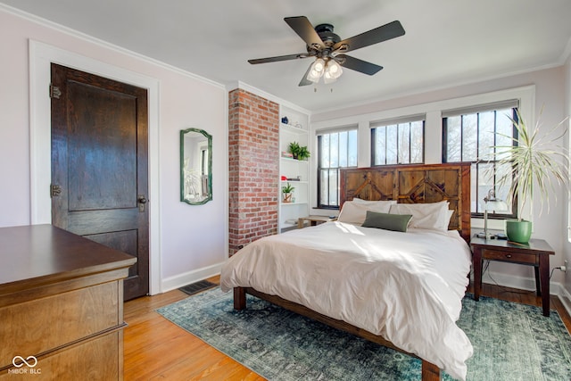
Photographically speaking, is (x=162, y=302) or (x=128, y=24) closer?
(x=128, y=24)

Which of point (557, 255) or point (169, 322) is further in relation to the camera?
point (557, 255)

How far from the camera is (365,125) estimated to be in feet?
14.3

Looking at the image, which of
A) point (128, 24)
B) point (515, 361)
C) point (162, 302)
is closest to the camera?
point (515, 361)

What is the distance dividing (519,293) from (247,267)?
3090 millimetres

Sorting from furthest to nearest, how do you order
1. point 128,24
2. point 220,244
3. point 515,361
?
point 220,244 > point 128,24 > point 515,361

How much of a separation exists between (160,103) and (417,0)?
2.65m

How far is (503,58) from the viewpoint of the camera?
2.89 metres

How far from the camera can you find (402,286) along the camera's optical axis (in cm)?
162

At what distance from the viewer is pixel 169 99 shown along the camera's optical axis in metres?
3.18

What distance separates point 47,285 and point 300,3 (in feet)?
7.26

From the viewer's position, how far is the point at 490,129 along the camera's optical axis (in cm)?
344

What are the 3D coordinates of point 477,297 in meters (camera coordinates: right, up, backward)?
(2.00, -1.11, -2.83)

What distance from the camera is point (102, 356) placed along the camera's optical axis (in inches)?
31.8

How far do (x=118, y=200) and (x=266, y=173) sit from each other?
2000 mm

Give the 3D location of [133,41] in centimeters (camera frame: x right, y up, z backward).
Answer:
(-145, 142, -260)

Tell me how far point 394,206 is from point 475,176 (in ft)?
3.69

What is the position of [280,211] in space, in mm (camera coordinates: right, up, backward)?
(-80, -350, -4449)

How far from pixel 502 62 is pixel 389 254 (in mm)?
2677

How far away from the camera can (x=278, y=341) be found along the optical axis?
6.95 feet

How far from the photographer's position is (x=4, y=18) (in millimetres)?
2104

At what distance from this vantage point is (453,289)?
1.83 metres

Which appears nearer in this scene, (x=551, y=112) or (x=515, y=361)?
(x=515, y=361)
